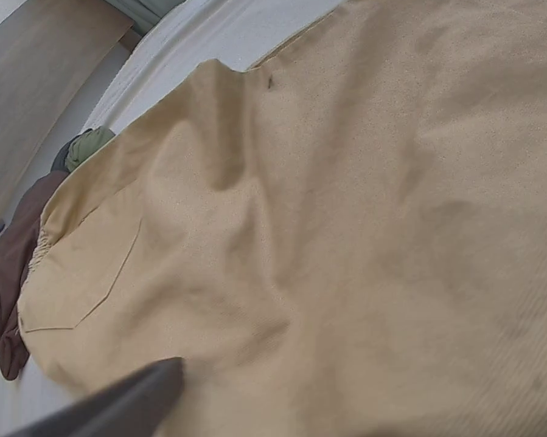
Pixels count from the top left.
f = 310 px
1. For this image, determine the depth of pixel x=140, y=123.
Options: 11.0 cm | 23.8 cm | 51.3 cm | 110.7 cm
23.8 cm
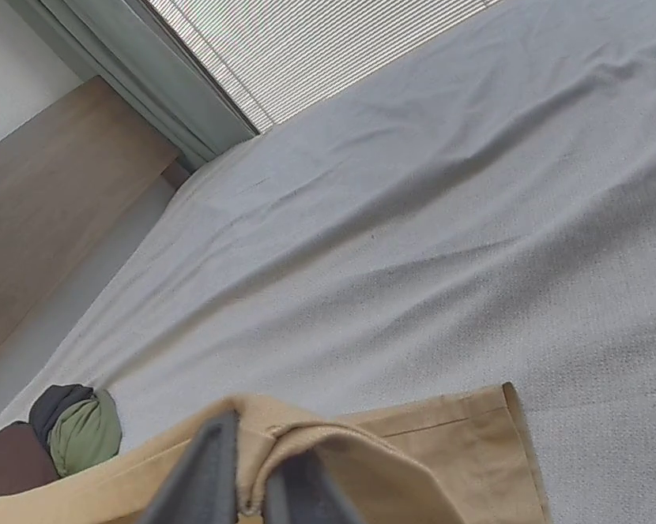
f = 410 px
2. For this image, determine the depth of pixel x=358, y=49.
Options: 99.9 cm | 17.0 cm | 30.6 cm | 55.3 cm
99.9 cm
